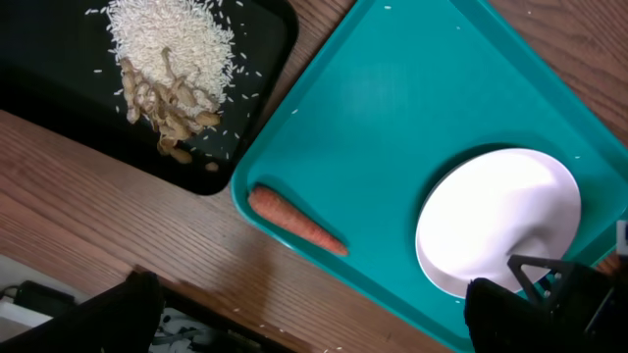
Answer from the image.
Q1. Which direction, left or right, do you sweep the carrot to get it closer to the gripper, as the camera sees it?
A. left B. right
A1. B

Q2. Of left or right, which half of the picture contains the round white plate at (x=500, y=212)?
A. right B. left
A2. A

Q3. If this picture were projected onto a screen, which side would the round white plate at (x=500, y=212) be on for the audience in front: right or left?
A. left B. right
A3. B

